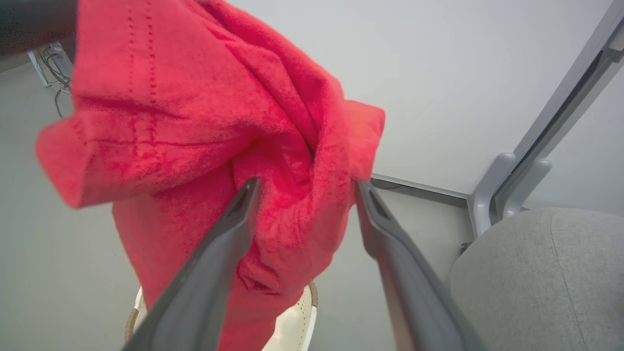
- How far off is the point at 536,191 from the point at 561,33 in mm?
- 386mm.
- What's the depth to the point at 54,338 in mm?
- 480mm.
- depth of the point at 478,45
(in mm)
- 435mm.
